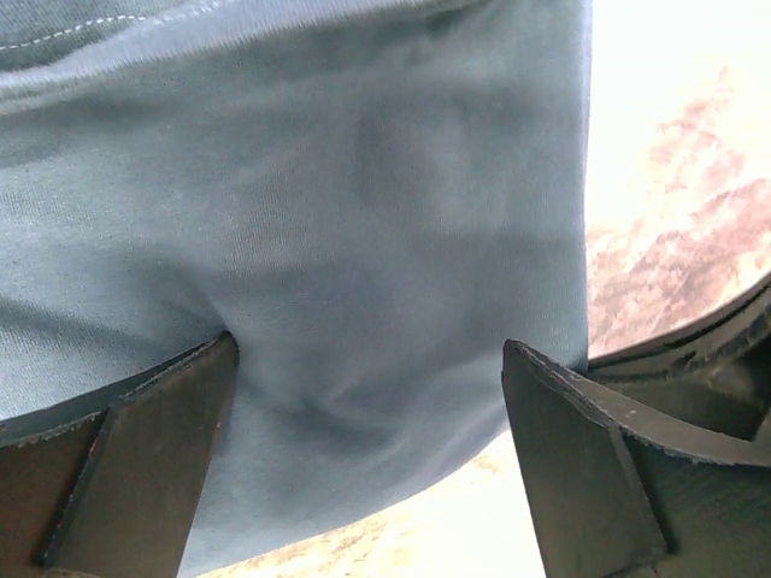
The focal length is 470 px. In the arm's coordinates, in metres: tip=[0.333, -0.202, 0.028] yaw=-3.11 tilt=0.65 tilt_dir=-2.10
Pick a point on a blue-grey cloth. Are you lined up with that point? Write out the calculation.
Blue-grey cloth: at (339, 183)
Where the gripper would land if lowered vertically: (358, 339)
Error right in the picture ≈ -0.005 m
Error up in the picture ≈ 0.051 m
Picture right, in the arm's axes = (cos(yaw), sin(yaw)) = (cos(-3.11), sin(-3.11)) = (-1.000, -0.032)
Picture up, in the arm's axes = (-sin(yaw), cos(yaw)) = (0.032, -1.000)
Move = error right × picture right + error up × picture up = -0.005 × (-1.000, -0.032) + 0.051 × (0.032, -1.000) = (0.007, -0.051) m
Goal = tip + move = (0.333, -0.202) + (0.007, -0.051) = (0.340, -0.253) m
Distance to move = √(0.007² + (-0.051)²) = 0.051 m
Lined up (within 0.02 m)? 0.051 ≥ 0.02, so no
